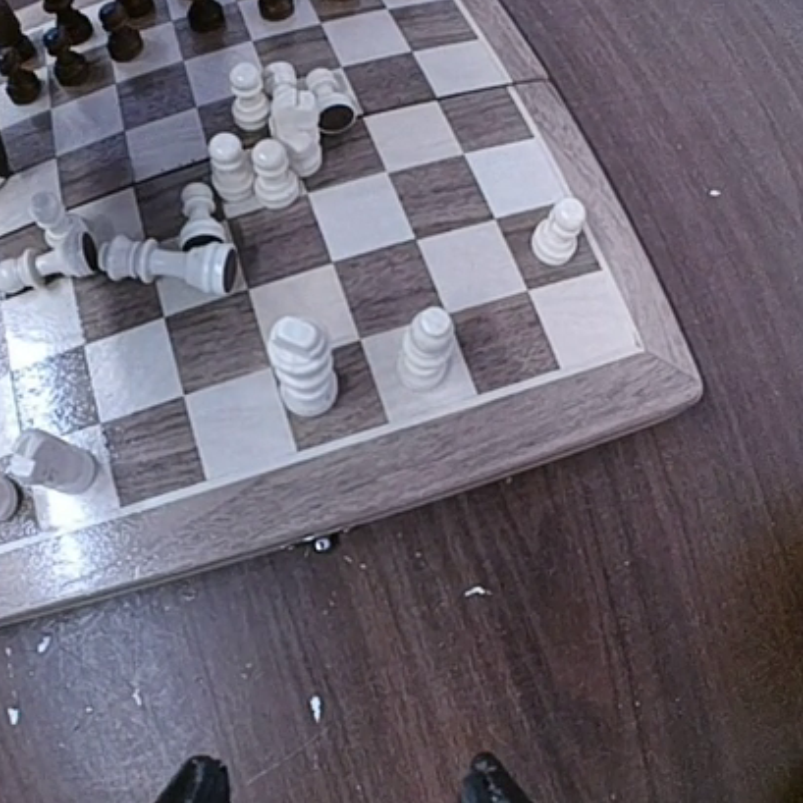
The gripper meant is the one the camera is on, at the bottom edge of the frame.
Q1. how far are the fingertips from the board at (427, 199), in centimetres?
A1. Distance is 19.7 centimeters.

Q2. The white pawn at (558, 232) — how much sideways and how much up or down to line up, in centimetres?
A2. About 7.3 centimeters right and 6.4 centimeters up.

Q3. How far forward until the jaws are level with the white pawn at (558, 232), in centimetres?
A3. 15.1 centimeters along the approach axis.

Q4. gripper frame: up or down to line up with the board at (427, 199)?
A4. Move the gripper up.

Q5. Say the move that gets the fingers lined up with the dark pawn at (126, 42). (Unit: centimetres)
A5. Jog 9.1 centimeters left and 14.2 centimeters up.

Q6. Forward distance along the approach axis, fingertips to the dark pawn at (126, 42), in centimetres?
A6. About 22.9 centimeters.

